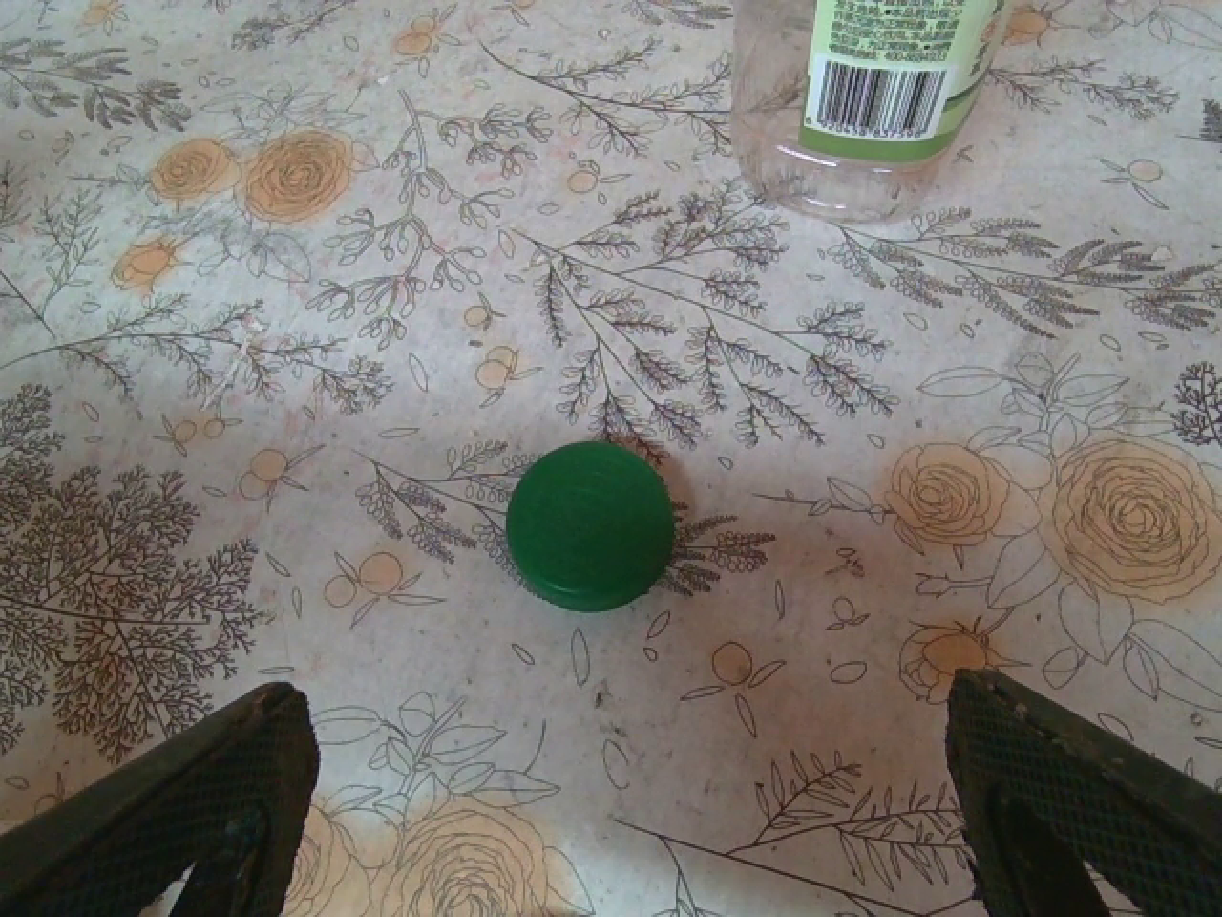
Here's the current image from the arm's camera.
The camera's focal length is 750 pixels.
Can I get the width of the green cap? (Unit: cm) Answer in a sentence.
Edge to edge, the green cap spans 4.0 centimeters.
Tell me how far into the scene the desk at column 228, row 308 sits, measured from the camera. (Unit: cm) Answer in a sentence.
In this image, the depth of the desk is roughly 22.5 centimeters.
Give me the range from the camera to the green cap. (Unit: cm) Answer in a sentence.
The green cap has a depth from the camera of 17.1 centimeters.
